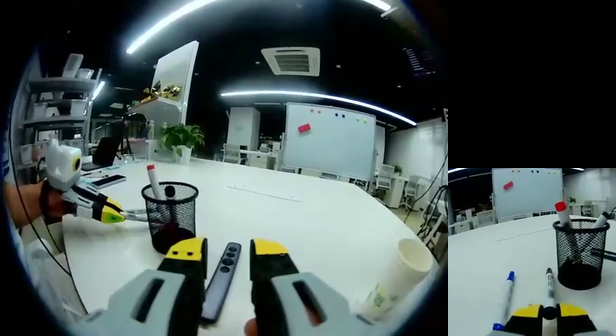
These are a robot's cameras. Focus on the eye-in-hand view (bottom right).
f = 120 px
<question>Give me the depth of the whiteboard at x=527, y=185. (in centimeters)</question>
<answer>122.3 cm</answer>
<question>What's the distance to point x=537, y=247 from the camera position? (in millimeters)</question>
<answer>366 mm</answer>
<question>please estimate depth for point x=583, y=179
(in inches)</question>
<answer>171.7 in</answer>
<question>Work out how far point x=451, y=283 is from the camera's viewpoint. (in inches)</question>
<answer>9.0 in</answer>
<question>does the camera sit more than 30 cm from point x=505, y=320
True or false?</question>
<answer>false</answer>
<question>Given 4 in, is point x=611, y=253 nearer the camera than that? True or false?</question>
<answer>false</answer>
